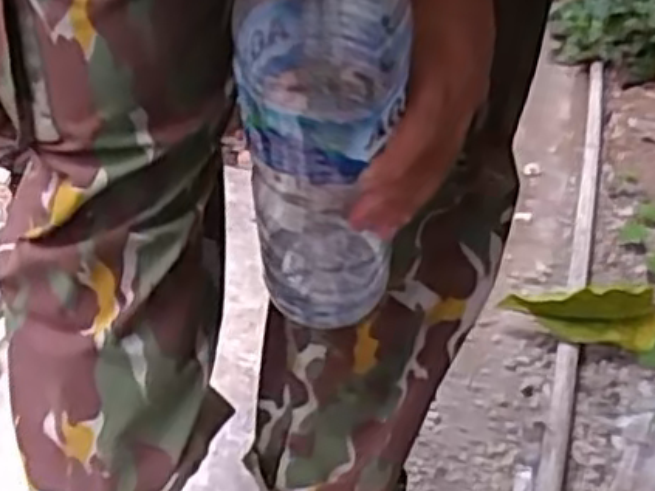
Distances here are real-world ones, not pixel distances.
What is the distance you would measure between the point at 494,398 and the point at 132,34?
26.93 inches

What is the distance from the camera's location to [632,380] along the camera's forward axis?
1.096 metres

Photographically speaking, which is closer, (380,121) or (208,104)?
(380,121)

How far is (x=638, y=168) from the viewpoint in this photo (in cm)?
153.4

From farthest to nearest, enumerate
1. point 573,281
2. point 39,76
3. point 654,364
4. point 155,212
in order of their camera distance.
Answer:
point 573,281
point 654,364
point 155,212
point 39,76

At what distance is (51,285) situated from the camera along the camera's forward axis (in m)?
0.640

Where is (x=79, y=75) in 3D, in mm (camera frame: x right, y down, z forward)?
(-148, -102, 566)

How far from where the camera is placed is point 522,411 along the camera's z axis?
1.052 metres

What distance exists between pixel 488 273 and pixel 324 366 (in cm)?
14.8

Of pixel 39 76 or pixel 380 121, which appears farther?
pixel 39 76

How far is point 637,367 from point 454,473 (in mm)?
279

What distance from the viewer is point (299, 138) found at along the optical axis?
1.492 ft

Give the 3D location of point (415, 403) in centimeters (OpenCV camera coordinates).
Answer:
(6.7, 12.0, 71.7)

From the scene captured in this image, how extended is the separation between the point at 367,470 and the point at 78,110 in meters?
0.344

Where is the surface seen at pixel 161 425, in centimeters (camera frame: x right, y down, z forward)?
(-12.1, 13.1, 68.3)

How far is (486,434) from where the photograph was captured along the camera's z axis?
102.4cm

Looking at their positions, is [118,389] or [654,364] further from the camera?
[654,364]

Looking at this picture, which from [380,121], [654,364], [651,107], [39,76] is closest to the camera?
[380,121]

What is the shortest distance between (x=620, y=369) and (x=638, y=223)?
32.7cm

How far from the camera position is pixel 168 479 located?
27.22 inches

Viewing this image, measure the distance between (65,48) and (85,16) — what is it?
24 millimetres

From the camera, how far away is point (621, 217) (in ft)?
4.559

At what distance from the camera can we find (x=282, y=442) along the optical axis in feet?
2.645
